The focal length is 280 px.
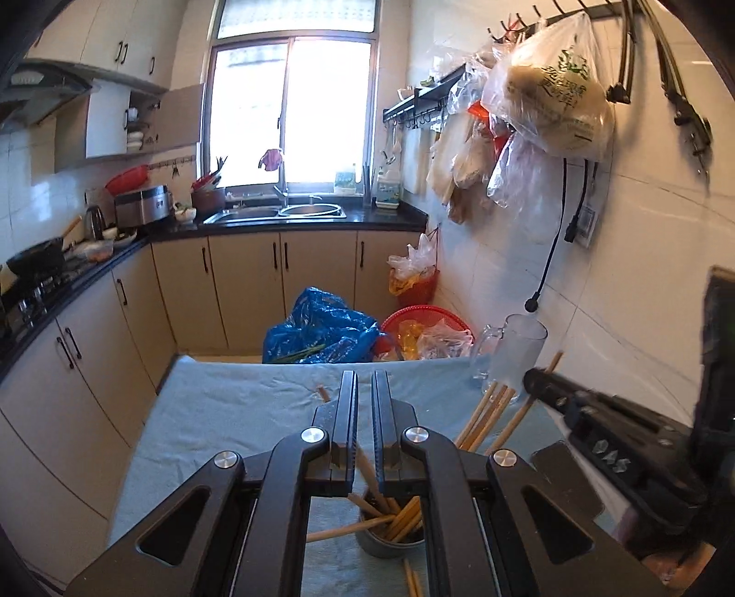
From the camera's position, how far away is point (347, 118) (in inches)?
62.50

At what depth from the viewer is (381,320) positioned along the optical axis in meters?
1.600

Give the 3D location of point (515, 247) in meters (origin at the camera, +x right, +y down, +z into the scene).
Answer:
(0.426, -0.166, 0.712)

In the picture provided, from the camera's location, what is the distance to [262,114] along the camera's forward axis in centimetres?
147.6

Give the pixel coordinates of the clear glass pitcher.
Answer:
[514, 353]

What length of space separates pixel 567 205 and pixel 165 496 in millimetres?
903

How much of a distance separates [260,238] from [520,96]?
3.967ft

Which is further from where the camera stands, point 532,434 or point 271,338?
point 271,338

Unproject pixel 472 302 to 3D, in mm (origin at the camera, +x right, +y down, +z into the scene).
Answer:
(385, -13, 969)

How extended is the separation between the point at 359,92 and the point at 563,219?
167.2 centimetres

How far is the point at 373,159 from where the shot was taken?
1634 mm

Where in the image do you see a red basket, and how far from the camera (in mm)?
[423, 321], 977 mm

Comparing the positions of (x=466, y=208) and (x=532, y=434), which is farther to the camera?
(x=466, y=208)

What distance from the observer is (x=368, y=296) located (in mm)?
1511

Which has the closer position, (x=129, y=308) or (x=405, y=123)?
(x=129, y=308)

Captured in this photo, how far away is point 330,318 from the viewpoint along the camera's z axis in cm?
83.5

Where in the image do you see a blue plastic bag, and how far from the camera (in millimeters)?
[317,329], 859 millimeters

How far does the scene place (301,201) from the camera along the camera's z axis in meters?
1.668

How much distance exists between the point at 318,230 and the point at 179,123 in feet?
4.330

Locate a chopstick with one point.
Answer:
(367, 473)

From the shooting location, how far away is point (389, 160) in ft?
5.098
